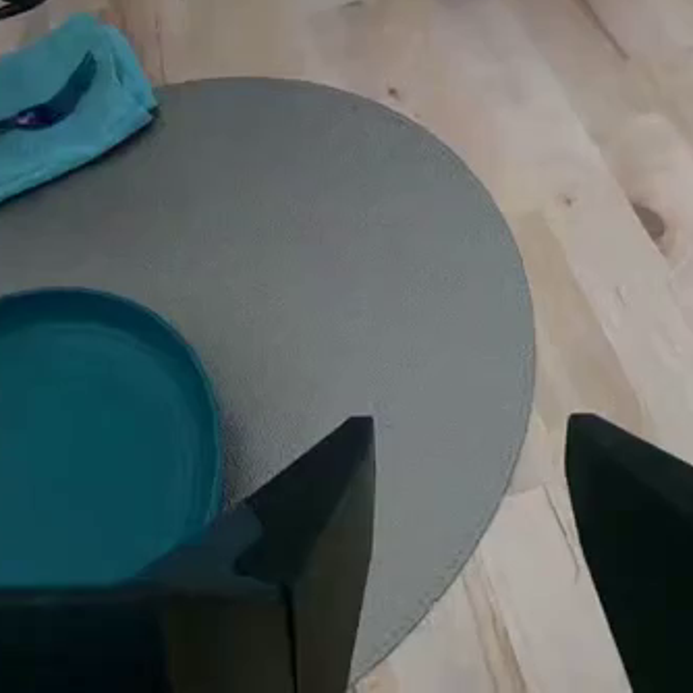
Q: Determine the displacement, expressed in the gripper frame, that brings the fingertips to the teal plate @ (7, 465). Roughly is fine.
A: left: 19 centimeters / down: 11 centimeters / forward: 17 centimeters
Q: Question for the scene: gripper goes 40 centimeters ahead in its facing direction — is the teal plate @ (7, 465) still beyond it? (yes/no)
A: no
